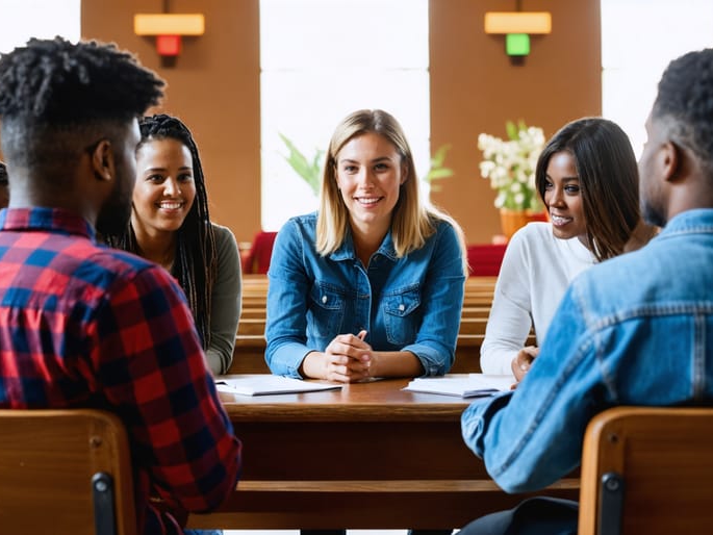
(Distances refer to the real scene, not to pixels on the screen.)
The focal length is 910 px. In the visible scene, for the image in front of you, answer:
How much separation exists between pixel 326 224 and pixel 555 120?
18.5 ft

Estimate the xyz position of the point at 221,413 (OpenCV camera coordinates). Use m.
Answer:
(-0.17, 0.18, 1.13)

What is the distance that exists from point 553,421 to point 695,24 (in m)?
7.46

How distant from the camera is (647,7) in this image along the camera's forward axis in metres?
7.63

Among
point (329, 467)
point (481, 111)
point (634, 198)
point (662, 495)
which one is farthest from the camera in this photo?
point (481, 111)

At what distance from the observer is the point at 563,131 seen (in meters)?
2.17

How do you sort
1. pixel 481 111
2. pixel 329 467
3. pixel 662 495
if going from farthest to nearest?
pixel 481 111 → pixel 329 467 → pixel 662 495

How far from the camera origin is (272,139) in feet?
24.9

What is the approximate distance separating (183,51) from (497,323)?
590 centimetres

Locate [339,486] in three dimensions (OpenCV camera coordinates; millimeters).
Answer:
(-33, 433, 1800)

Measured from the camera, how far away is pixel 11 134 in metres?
1.13

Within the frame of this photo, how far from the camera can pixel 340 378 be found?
180 cm

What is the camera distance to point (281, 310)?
219cm

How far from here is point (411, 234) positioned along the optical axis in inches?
89.4

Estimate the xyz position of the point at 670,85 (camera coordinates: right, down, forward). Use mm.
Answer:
(379, -219, 1099)

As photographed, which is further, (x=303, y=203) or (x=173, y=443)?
(x=303, y=203)

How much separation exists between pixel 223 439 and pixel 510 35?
6.80m

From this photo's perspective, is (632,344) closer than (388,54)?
Yes

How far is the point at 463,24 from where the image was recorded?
7.47 m

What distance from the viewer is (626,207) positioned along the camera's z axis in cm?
212

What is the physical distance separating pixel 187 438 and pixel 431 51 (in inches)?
266

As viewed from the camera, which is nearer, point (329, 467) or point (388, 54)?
point (329, 467)

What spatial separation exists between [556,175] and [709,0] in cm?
636
